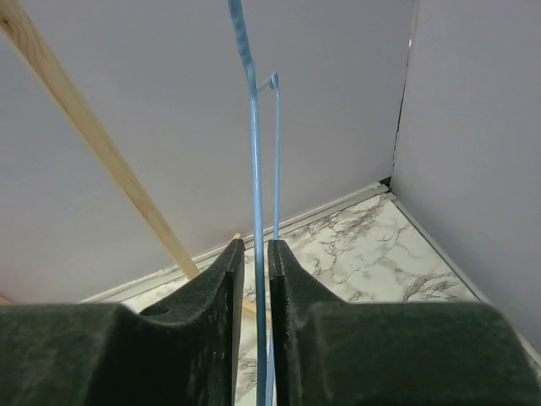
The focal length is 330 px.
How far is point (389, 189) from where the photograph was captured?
0.801m

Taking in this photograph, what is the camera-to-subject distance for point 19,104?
414 mm

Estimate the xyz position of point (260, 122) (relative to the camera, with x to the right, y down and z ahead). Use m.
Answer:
(-0.019, -0.139, 0.561)

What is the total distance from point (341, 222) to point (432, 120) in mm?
267

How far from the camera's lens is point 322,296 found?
0.276ft

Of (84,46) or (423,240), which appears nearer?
(84,46)

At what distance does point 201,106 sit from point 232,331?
0.458 metres

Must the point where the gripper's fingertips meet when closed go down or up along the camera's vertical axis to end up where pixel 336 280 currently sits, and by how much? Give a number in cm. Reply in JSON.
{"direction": "down", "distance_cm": 12.6}

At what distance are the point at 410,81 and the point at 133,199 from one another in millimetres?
513

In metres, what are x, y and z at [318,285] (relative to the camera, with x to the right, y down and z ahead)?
(0.013, 0.023, 0.093)

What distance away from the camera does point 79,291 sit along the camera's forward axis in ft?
2.218

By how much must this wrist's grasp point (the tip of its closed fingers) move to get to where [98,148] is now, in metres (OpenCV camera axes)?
(-0.187, -0.081, 0.219)

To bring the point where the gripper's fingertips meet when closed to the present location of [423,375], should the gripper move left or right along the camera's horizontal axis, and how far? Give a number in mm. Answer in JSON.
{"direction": "right", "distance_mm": 21}

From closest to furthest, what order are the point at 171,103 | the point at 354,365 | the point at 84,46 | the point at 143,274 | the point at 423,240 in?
the point at 354,365, the point at 84,46, the point at 171,103, the point at 423,240, the point at 143,274

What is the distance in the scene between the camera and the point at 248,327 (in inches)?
23.63

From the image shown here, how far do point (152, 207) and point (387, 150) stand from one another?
20.10 inches

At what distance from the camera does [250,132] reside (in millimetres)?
567

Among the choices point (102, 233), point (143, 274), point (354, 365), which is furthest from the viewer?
point (143, 274)

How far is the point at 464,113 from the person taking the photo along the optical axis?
1.677 ft

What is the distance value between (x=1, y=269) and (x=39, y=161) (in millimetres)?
242

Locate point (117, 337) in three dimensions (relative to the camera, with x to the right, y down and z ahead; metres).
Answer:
(-0.015, 0.013, 0.033)

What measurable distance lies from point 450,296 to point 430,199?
0.644ft

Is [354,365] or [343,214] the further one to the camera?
[343,214]

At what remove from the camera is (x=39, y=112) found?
42.8 cm

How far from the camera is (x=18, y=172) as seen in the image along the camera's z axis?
470 millimetres

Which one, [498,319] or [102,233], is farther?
[102,233]

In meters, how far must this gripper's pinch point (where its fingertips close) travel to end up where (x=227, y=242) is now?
0.595
